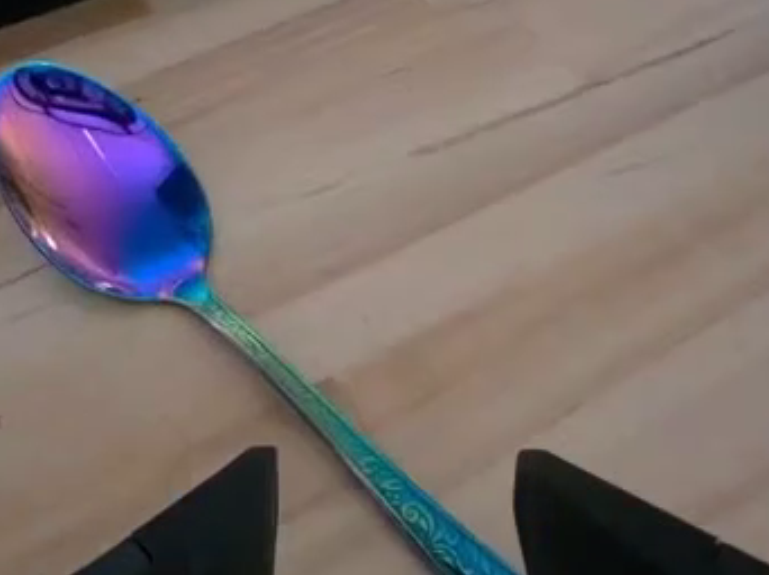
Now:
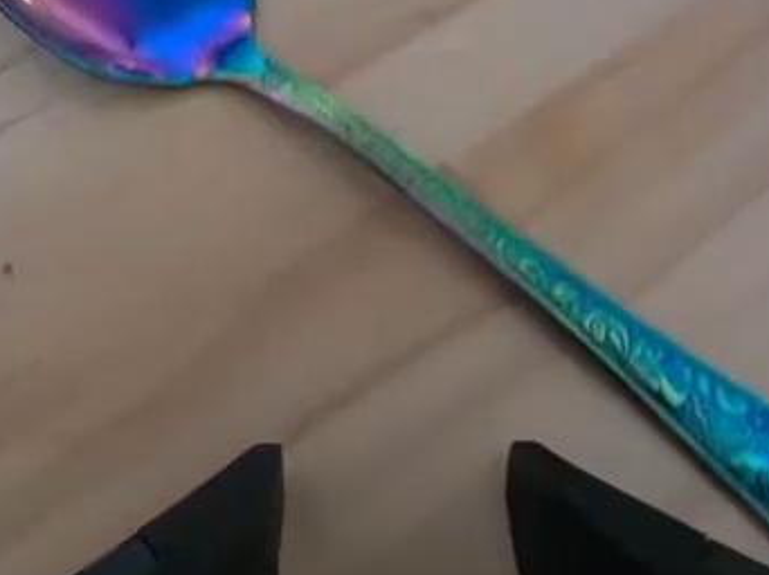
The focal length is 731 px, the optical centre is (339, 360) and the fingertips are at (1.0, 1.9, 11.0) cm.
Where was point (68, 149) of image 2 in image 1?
[59, 338]
